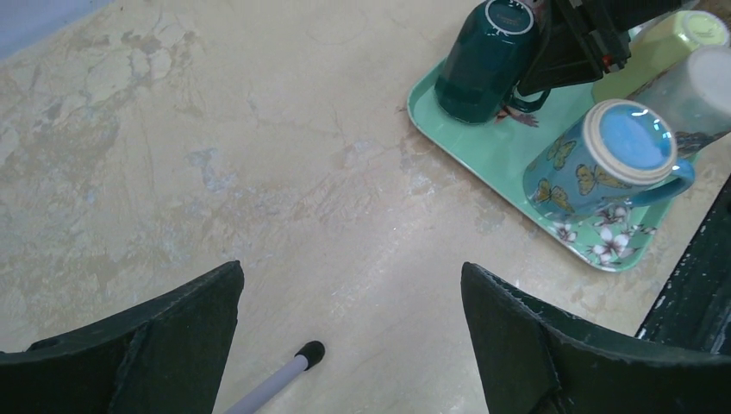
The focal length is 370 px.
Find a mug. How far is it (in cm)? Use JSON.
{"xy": [600, 167], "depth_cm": 30.6}
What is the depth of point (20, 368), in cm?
5.4
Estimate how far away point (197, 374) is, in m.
0.108
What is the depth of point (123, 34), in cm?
44.0
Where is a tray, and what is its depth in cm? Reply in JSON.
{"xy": [496, 147], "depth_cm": 43.0}
